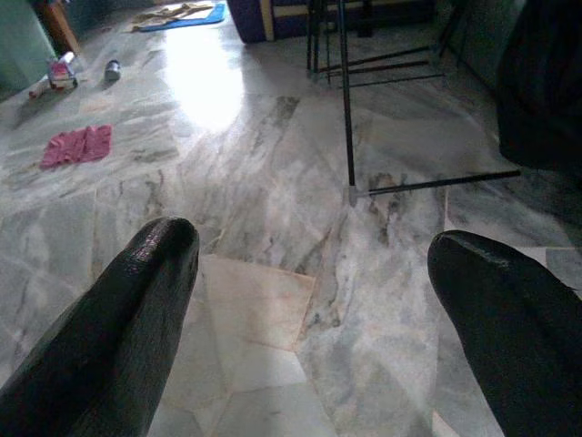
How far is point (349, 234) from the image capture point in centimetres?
104.7

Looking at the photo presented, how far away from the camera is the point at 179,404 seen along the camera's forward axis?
2.559ft

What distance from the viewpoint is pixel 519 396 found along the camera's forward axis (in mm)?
69

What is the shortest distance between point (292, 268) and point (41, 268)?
2.395 ft

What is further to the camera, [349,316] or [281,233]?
[281,233]

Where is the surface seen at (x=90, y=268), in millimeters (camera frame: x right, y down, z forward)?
(-585, 143, 1044)

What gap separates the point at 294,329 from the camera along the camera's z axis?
872 millimetres

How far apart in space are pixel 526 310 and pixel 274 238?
3.278ft

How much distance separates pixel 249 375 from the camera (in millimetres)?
810

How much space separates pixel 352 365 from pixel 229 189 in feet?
2.224

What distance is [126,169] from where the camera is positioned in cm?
134.5

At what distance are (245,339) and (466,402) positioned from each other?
19.10 inches

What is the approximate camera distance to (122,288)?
65mm

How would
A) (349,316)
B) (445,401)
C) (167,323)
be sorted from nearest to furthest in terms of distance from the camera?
1. (167,323)
2. (445,401)
3. (349,316)

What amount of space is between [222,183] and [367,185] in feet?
1.575

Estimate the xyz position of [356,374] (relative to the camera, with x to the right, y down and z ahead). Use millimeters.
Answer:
(129, 335, 791)

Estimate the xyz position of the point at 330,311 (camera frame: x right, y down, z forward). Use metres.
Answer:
(0.082, 0.226, 0.892)

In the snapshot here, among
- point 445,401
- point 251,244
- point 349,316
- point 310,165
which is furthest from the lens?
point 310,165

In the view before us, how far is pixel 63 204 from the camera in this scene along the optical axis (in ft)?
4.090

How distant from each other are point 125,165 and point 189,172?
0.269 meters

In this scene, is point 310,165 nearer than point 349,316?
No

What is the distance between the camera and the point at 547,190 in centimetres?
110.0
